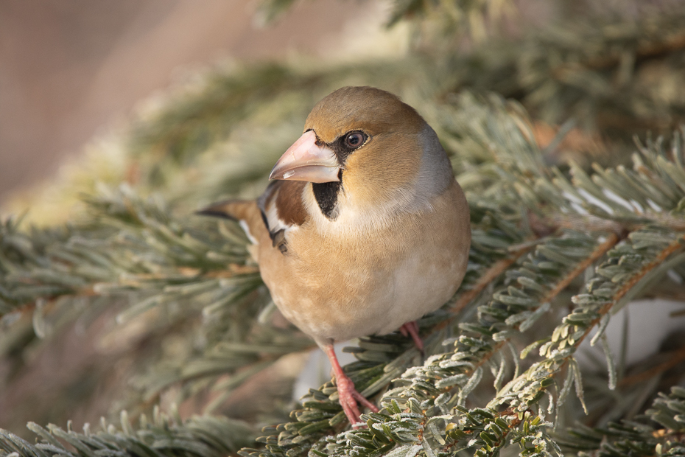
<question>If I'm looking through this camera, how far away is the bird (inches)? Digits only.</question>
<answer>11.5</answer>
